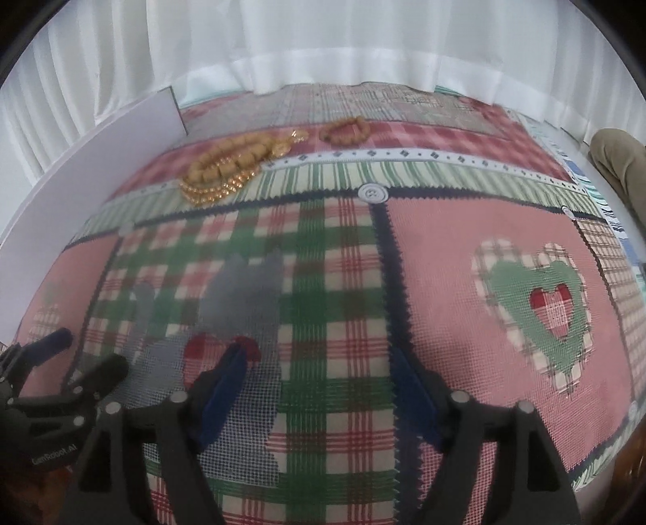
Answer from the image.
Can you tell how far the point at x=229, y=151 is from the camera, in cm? 24.1 cm
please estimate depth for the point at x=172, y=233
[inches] 7.2 in
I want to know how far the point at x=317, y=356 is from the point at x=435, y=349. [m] 0.061 m
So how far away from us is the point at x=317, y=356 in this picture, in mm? 120 mm
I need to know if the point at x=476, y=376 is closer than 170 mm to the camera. yes
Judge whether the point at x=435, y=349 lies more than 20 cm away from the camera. no
